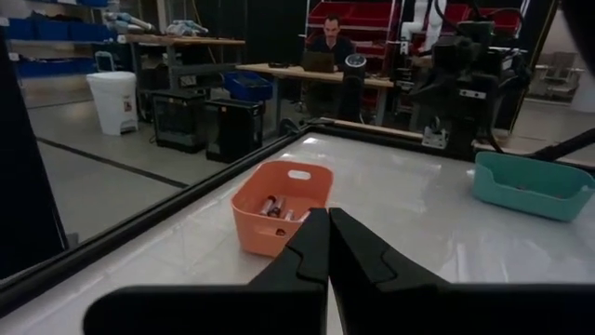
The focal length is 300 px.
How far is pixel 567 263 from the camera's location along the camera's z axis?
0.363 metres

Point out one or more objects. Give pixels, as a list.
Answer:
- person (327, 46)

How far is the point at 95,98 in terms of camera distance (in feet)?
10.257

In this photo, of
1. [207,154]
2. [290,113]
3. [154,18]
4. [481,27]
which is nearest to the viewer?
[481,27]

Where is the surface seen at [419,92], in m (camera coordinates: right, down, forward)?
(0.204, -0.132, 0.510)

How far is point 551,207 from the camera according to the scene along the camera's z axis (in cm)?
44.1

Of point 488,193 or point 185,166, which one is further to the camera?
point 185,166

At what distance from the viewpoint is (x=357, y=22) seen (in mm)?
3603

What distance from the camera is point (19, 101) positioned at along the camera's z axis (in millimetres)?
1064

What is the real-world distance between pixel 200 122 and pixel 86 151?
3.499 feet

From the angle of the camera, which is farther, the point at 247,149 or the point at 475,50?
the point at 247,149

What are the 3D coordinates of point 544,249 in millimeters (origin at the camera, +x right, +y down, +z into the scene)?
(318, 103, 386)

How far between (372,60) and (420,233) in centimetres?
360.8

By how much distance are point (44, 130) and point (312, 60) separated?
3.000 m

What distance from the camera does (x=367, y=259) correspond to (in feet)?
0.221

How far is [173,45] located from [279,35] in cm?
143.5

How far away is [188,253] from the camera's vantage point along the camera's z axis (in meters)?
0.342

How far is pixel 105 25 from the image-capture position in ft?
12.630
